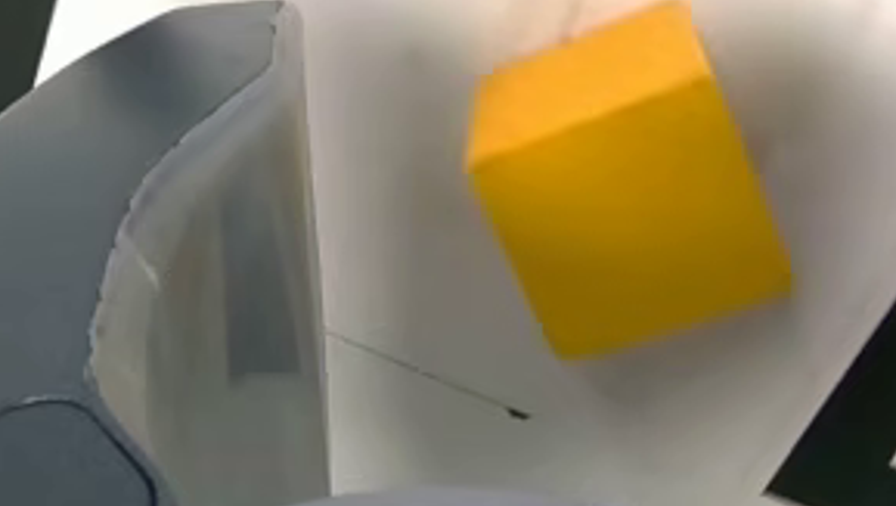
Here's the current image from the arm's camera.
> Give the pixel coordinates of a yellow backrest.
no yellow backrest visible
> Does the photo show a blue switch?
no
